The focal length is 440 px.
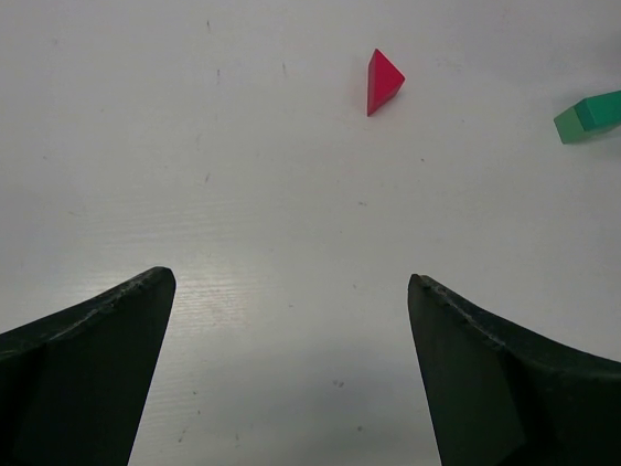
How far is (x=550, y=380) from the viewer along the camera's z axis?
0.063 m

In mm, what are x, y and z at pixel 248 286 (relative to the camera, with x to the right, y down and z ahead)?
(-53, 46, 372)

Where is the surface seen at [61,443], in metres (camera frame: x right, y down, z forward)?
(-0.049, 0.041, 0.084)

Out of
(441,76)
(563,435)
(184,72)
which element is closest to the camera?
(563,435)

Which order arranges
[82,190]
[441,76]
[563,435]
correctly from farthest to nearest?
1. [441,76]
2. [82,190]
3. [563,435]

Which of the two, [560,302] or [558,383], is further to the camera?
[560,302]

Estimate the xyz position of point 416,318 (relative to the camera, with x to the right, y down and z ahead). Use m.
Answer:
(0.034, 0.027, 0.138)

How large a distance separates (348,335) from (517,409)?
12.11 inches

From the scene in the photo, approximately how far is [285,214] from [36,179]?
0.706ft

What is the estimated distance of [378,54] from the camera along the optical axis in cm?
40.8

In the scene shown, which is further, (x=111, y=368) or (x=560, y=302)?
(x=560, y=302)

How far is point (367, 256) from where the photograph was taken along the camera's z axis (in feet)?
1.288

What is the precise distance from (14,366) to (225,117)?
357mm

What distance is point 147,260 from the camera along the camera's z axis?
0.364 metres

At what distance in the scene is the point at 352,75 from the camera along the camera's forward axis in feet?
1.413

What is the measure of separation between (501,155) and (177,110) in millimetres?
319

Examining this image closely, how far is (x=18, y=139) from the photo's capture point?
37.0 cm

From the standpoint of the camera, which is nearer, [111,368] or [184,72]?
[111,368]

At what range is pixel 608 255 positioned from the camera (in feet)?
1.404

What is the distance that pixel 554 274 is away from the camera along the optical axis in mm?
415

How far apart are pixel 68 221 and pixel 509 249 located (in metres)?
0.398

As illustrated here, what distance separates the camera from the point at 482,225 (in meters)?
0.416

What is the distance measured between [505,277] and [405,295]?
0.101 m
